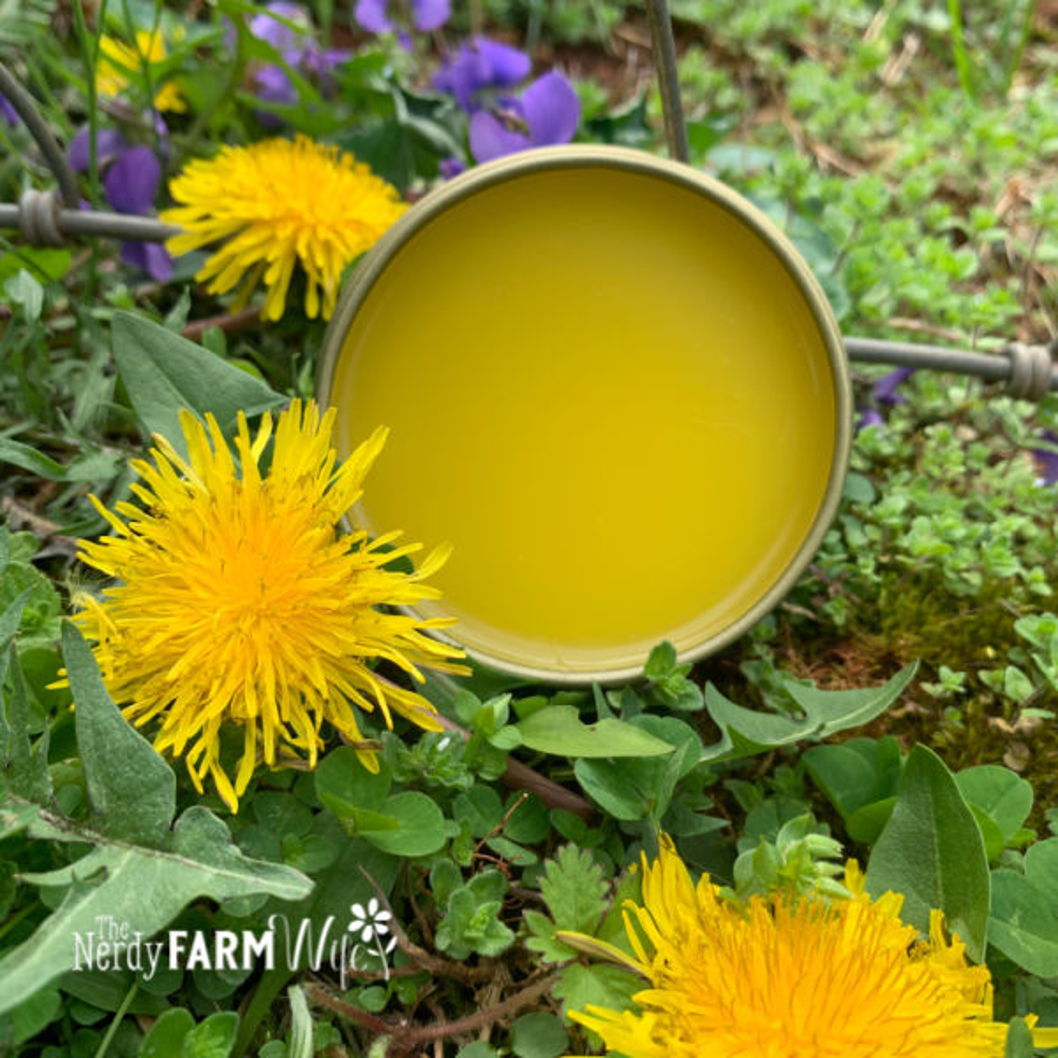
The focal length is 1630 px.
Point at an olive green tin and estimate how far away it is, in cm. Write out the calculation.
Pixel: (672, 178)
Endpoints: (476, 168), (757, 618)
Span in pixels = √((757 − 476)² + (618 − 168)²) = 531 px
Physical span ≈ 6.3 cm
Depth = focal length × physical span ÷ span in pixels = 1630 × 6.3 ÷ 531 = 19.3 cm
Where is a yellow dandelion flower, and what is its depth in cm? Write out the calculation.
Pixel: (256, 598)
Endpoints: (189, 415), (312, 764)
Span in pixels = √((312 − 189)² + (764 − 415)²) = 370 px
Physical span ≈ 4.0 cm
Depth = focal length × physical span ÷ span in pixels = 1630 × 4.0 ÷ 370 = 17.6 cm
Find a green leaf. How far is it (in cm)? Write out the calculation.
Pixel: (117, 757)
Endpoints: (64, 625), (154, 845)
Span in pixels = √((154 − 64)² + (845 − 625)²) = 238 px
Physical span ≈ 2.5 cm
Depth = focal length × physical span ÷ span in pixels = 1630 × 2.5 ÷ 238 = 17.1 cm
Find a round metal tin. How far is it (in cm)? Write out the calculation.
Pixel: (492, 279)
Endpoints: (392, 231), (815, 549)
Span in pixels = √((815 − 392)² + (549 − 231)²) = 529 px
Physical span ≈ 6.3 cm
Depth = focal length × physical span ÷ span in pixels = 1630 × 6.3 ÷ 529 = 19.4 cm
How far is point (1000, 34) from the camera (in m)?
0.320
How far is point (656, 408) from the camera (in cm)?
19.7
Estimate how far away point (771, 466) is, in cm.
19.9
